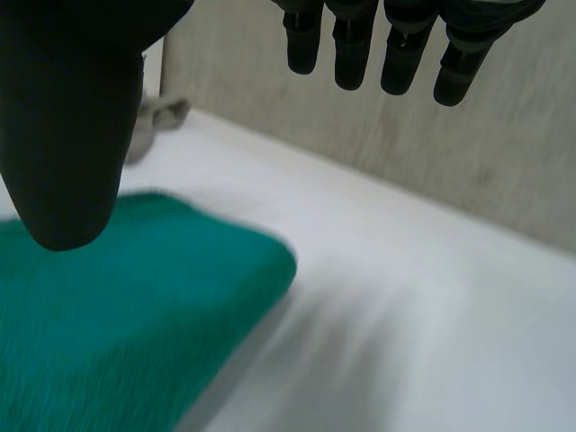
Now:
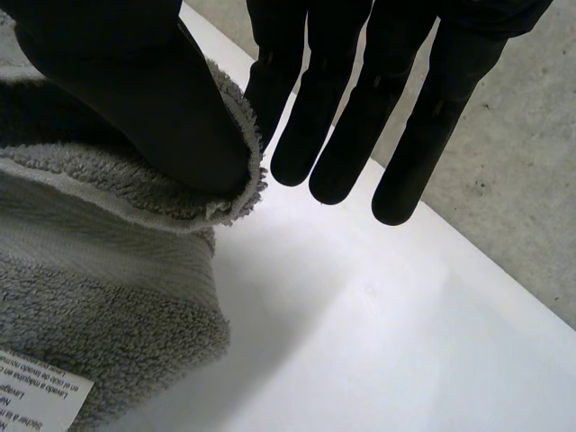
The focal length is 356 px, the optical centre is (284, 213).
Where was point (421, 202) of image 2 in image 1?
[437, 206]
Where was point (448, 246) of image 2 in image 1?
[473, 238]
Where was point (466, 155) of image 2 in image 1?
[461, 153]
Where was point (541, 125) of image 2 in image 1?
[516, 108]
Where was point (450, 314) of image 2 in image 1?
[489, 298]
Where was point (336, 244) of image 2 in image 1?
[368, 267]
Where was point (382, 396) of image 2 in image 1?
[443, 378]
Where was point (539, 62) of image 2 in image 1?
[493, 59]
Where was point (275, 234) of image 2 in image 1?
[316, 273]
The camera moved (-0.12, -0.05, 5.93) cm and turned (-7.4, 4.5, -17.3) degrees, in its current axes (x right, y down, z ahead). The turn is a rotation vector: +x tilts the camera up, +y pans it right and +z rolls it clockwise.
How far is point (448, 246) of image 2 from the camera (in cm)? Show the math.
Match in image 1: (473, 238)
Lens distortion: small
Without the rotation = (473, 238) rotated by (7.4, -4.5, 17.3) degrees = (429, 241)
Shift in x = 429 - 448 = -19 px
Pixels from centre = 429 - 284 = 145 px
Depth = (focal length · move right - pixels from centre · move ahead) / shift = (356 · (-0.12) - 145 · 5.93) / (-19) = (-42.72 - 859.85) / (-19) = -902.57 / (-19) = 47.5 cm
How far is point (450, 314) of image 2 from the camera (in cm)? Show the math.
Match in image 1: (489, 298)
Lens distortion: small
Without the rotation = (489, 298) rotated by (7.4, -4.5, 17.3) degrees = (423, 298)
Shift in x = 423 - 450 = -27 px
Pixels from centre = 423 - 284 = 139 px
Depth = (focal length · move right - pixels from centre · move ahead) / shift = (356 · (-0.12) - 139 · 5.93) / (-27) = (-42.72 - 824.27) / (-27) = -866.99 / (-27) = 32.1 cm
